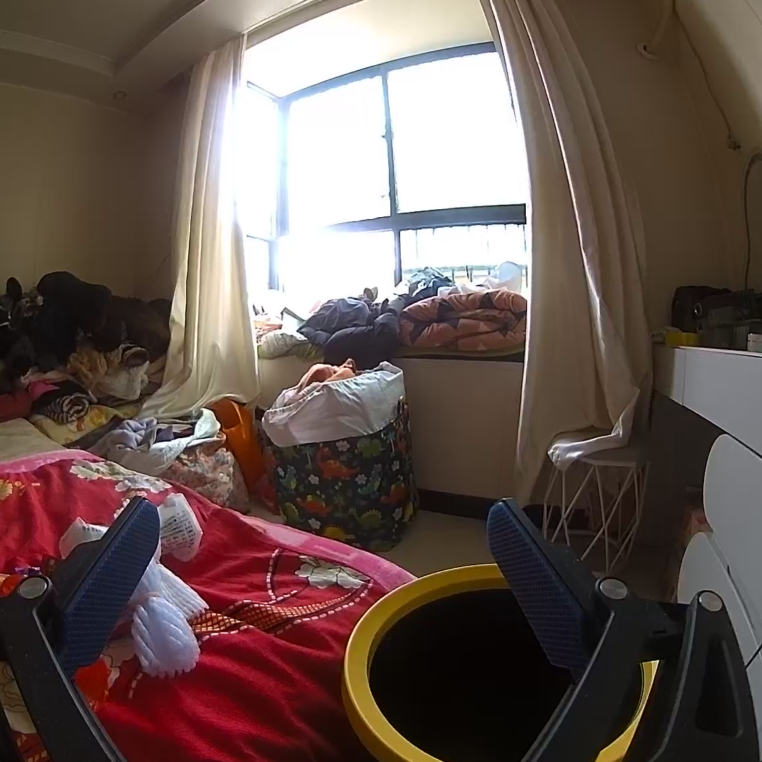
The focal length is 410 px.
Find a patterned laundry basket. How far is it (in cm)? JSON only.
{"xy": [351, 491], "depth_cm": 130.2}
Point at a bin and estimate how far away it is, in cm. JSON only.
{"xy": [449, 681], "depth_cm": 35.5}
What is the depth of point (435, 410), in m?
1.557
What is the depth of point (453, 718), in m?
0.341
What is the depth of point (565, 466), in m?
1.050
